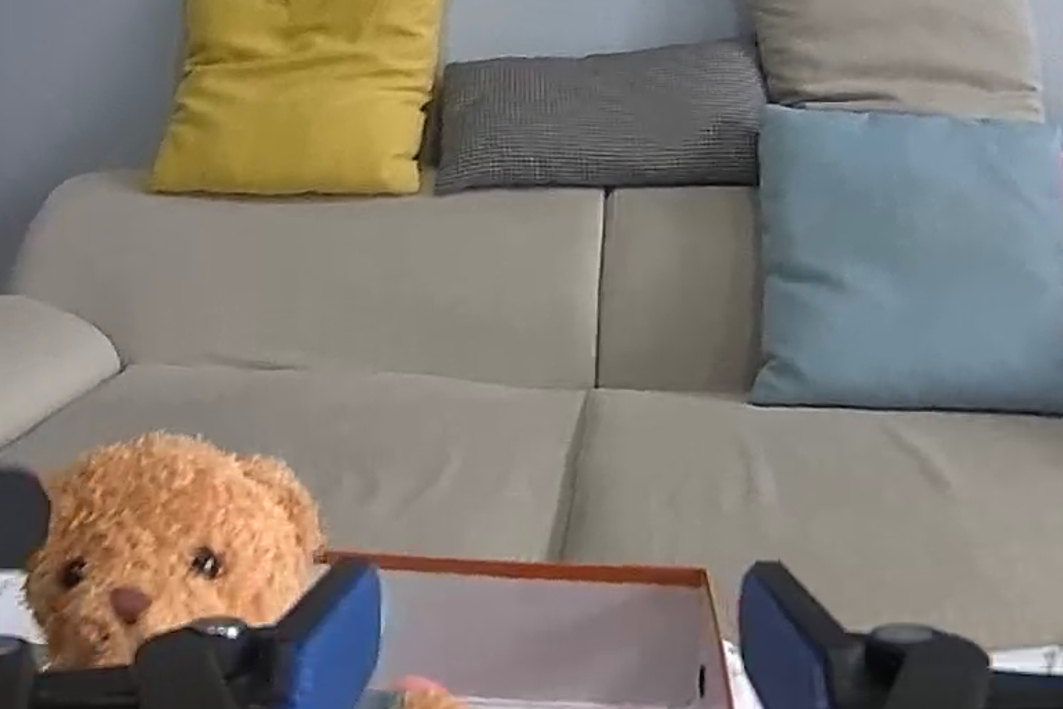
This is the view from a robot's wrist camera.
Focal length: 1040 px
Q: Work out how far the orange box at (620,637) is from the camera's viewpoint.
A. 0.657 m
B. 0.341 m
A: A
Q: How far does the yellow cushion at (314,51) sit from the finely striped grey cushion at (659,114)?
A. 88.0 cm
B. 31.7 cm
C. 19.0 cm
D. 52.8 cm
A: D
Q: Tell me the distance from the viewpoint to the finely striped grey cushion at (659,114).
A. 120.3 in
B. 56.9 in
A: B
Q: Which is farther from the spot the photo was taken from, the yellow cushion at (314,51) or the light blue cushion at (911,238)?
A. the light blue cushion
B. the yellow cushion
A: B
